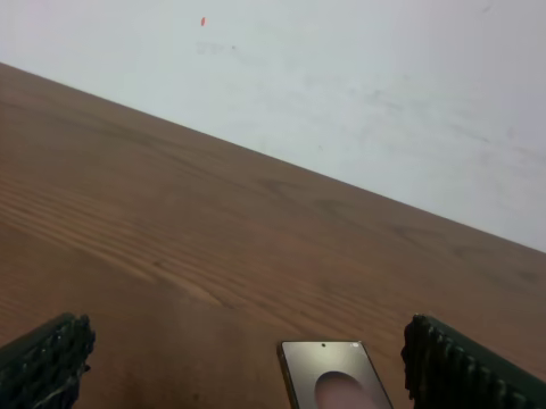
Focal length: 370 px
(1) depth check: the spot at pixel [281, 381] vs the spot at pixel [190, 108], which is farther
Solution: Probably the spot at pixel [190, 108].
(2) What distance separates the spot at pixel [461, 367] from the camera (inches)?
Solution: Maybe 3.0 inches.
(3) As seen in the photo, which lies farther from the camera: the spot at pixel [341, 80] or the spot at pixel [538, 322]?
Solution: The spot at pixel [341, 80] is the more distant one.
